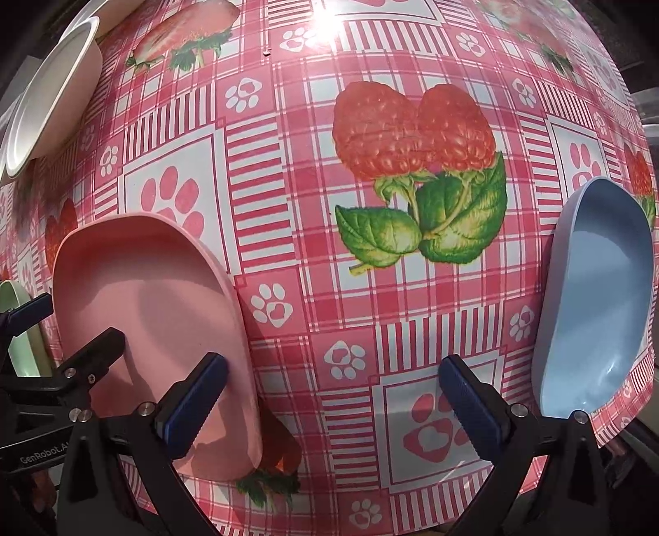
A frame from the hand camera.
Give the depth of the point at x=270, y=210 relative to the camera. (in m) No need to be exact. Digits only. 0.12
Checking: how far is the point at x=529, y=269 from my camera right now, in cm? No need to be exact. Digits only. 12
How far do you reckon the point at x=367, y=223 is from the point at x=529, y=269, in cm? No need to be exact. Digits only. 11
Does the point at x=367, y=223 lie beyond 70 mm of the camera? yes
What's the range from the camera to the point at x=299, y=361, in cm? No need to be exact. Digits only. 14
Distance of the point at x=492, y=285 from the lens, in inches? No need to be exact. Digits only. 5
